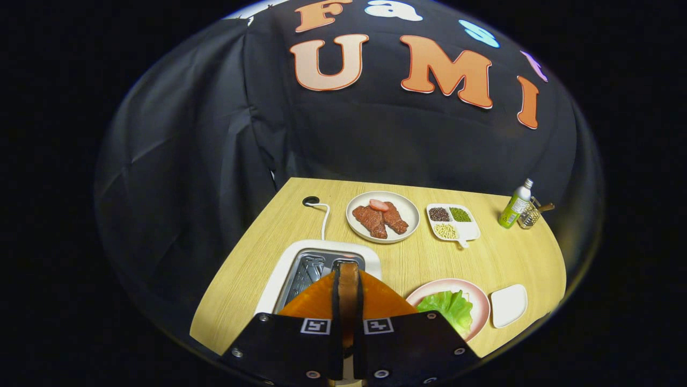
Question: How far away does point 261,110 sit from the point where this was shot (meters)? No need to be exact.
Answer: around 0.61 meters

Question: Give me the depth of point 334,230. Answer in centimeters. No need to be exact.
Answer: around 43 centimeters

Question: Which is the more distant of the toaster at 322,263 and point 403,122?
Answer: point 403,122

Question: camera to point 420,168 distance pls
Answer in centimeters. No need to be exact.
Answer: around 67 centimeters

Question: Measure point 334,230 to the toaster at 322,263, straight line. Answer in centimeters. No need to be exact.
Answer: around 24 centimeters

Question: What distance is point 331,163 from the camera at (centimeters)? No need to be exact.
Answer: around 78 centimeters

